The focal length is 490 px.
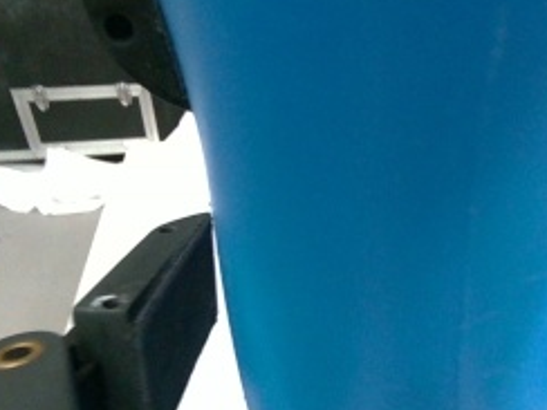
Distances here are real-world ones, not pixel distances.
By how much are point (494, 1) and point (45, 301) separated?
151.5 cm

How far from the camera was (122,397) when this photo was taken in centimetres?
7.2

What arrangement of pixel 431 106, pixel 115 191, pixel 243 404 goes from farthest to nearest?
pixel 115 191, pixel 243 404, pixel 431 106

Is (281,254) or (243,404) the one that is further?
(243,404)

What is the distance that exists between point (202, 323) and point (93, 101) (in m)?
1.930

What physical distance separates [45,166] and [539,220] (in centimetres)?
204.7

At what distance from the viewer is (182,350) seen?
0.085 metres

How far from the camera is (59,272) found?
1.509 m

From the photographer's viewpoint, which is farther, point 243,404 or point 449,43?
point 243,404

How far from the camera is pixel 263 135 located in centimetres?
5.1

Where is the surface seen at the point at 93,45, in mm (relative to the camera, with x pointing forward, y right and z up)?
(1794, -616, 552)

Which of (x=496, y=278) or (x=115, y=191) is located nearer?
(x=496, y=278)

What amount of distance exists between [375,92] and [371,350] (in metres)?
0.030

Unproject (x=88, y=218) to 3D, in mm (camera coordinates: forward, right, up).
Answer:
(1754, -621, -48)

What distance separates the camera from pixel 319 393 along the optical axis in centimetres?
6.1

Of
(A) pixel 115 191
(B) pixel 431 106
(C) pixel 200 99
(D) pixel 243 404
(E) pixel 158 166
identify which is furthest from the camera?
(E) pixel 158 166

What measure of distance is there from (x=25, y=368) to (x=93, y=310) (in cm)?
1.0

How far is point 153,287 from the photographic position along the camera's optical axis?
7.8 cm

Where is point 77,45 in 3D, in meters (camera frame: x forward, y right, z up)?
(1.799, -0.670, 0.552)

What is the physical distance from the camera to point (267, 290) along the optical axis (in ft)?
0.200

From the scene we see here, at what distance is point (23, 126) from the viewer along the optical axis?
6.400ft

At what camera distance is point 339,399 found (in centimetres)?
6.0
